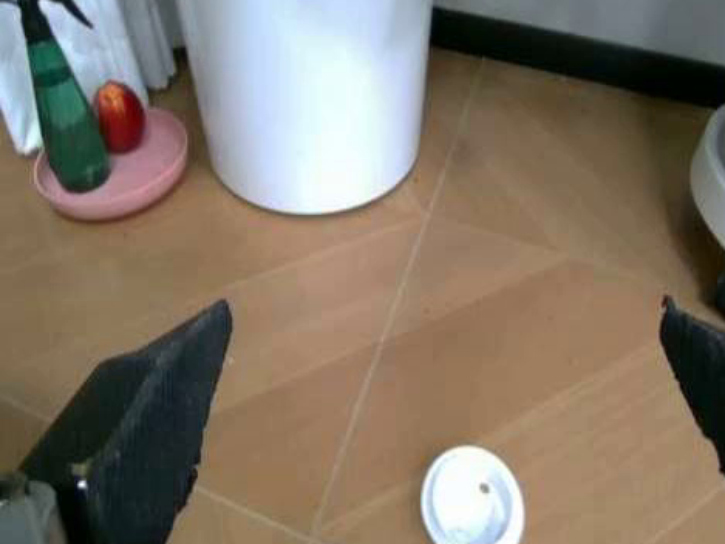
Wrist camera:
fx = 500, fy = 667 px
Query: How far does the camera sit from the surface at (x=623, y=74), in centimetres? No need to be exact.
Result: 96
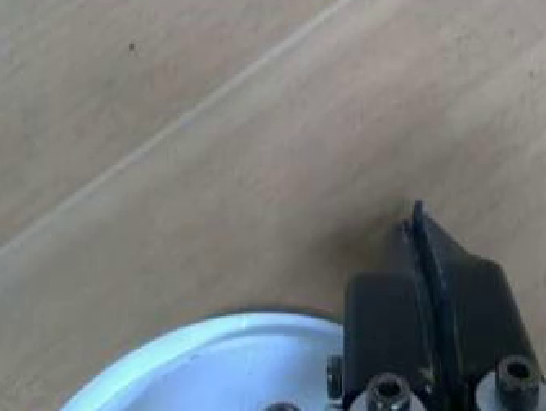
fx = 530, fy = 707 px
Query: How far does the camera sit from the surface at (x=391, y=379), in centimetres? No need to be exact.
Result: 9
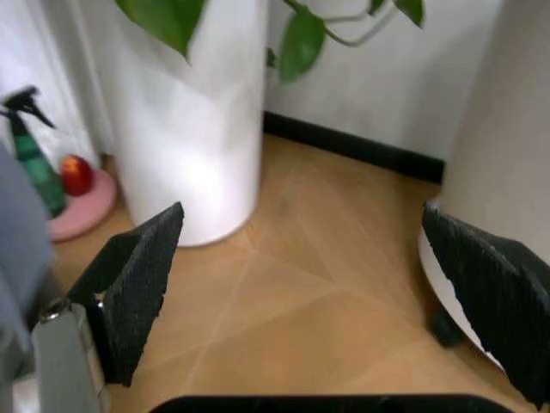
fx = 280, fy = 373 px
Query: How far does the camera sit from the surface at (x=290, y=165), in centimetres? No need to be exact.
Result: 89
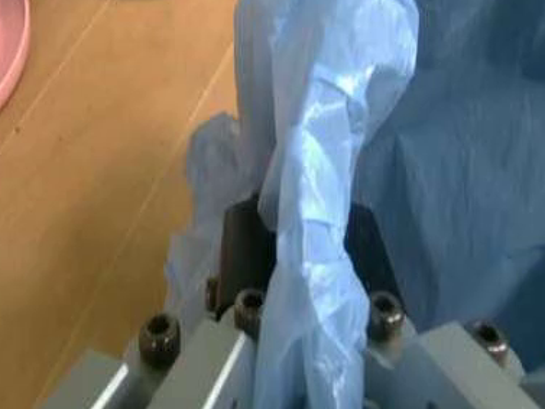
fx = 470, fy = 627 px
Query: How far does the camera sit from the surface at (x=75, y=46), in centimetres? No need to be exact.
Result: 49
